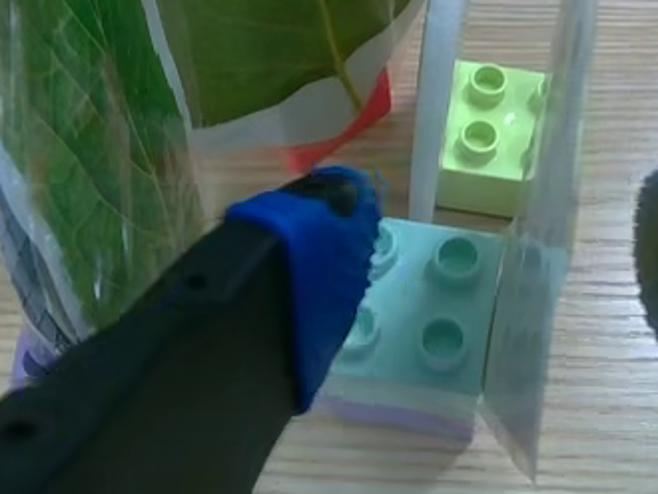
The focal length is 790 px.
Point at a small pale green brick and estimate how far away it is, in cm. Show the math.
Pixel: (499, 102)
Endpoints: (478, 211), (503, 66)
Apparent size = √((503 - 478)² + (211 - 66)²) = 147 px
Actual size ≈ 3.6 cm
Depth = focal length · actual size / apparent size = 790 · 3.6 / 147 = 19.3 cm
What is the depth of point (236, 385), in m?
0.098
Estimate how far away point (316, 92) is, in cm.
18.7
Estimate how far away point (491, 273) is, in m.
0.157
